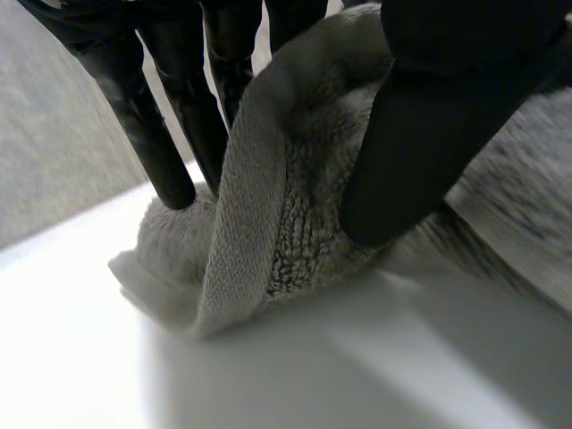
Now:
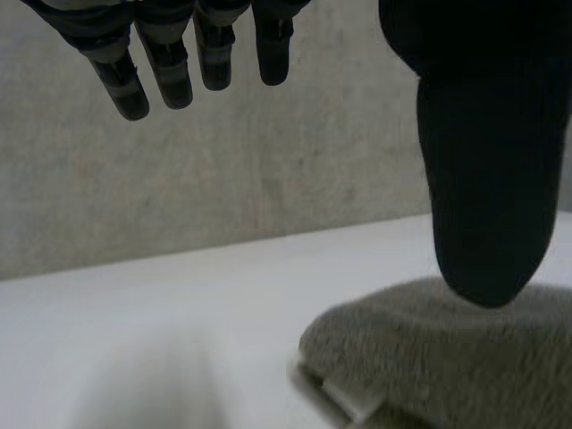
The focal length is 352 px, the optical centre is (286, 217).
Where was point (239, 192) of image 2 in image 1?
[89, 133]
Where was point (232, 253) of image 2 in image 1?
[106, 209]
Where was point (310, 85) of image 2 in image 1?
out of view
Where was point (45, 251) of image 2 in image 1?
out of view
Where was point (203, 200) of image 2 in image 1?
[42, 158]
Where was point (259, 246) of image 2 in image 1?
[140, 190]
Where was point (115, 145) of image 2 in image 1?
out of view
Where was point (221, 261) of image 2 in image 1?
[88, 223]
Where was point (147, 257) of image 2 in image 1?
out of view
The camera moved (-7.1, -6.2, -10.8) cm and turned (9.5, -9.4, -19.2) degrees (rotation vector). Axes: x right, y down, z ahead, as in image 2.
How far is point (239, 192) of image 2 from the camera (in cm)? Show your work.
Same point in image 1: (89, 133)
Lens distortion: small
Corrected for the turn = (89, 133) rotated by (-9.5, 9.4, 19.2) degrees = (188, 151)
Shift in x = 188 − 239 = -51 px
Pixels from centre = 188 − 286 = -98 px
Depth = (focal length × move right − pixels from centre × move ahead) / shift = (352 × (-7.1) − (-98) × (-10.8)) / (-51) = (-2499.2 − 1058.4) / (-51) = -3557.6 / (-51) = 69.8 cm
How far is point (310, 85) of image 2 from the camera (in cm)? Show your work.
Same point in image 1: out of view, so can't triangulate
Depth by eye ≈ 70.4 cm
